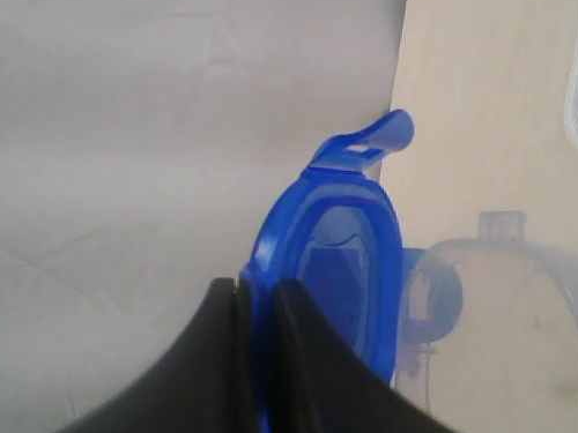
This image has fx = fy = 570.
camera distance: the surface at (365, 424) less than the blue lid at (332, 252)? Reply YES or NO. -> YES
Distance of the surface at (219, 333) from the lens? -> around 0.091 m
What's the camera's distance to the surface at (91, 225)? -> around 0.473 m
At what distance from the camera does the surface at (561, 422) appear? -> around 0.348 m
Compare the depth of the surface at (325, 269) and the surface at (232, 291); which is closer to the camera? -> the surface at (232, 291)
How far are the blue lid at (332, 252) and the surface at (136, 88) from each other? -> around 0.374 m
